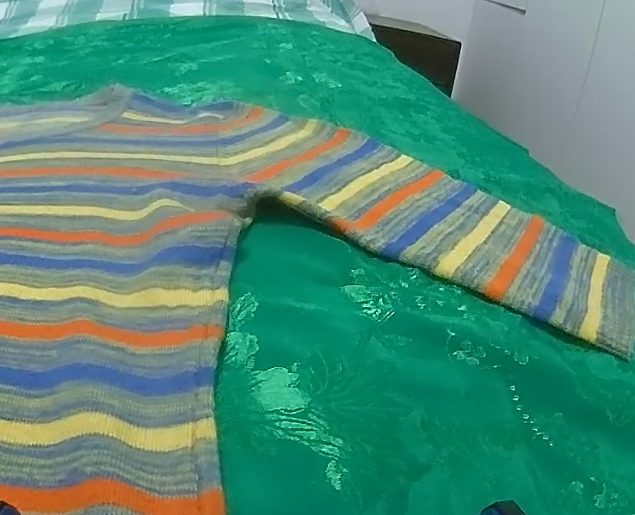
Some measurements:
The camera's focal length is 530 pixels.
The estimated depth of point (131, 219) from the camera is twenty-seven centimetres.
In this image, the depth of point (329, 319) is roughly twenty-three centimetres.
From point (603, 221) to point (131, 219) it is thirty-three centimetres.
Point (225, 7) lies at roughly one hundred eighteen centimetres from the camera.
